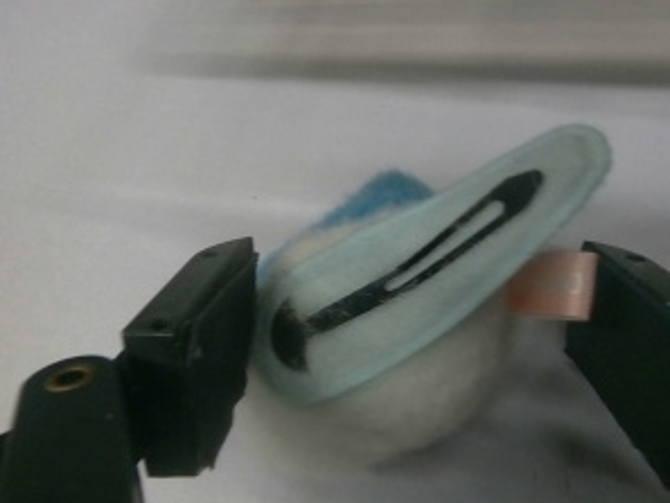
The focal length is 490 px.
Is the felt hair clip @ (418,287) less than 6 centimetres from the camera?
No.

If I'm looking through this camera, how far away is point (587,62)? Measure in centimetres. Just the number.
13.5

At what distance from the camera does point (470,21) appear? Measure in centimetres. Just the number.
15.7

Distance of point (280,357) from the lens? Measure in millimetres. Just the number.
88

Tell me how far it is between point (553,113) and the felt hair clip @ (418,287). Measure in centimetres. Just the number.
8.2

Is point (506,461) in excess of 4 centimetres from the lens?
Yes.

